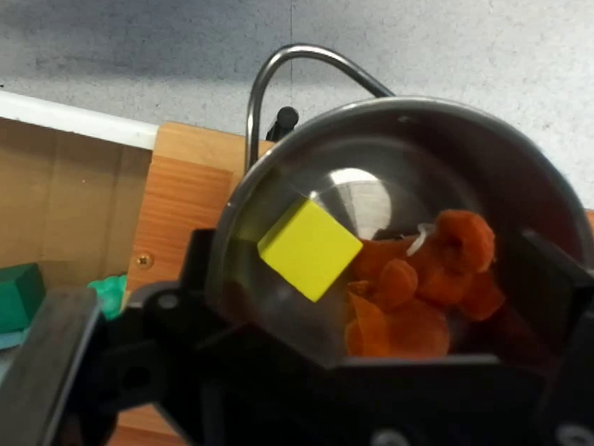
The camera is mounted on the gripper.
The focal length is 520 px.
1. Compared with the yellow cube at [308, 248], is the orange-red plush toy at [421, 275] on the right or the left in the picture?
right
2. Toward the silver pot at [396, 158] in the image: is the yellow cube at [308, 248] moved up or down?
up
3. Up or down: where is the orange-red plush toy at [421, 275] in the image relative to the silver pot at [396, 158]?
down
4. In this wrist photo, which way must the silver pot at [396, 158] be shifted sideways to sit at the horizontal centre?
left
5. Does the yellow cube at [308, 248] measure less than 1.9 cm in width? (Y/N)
N
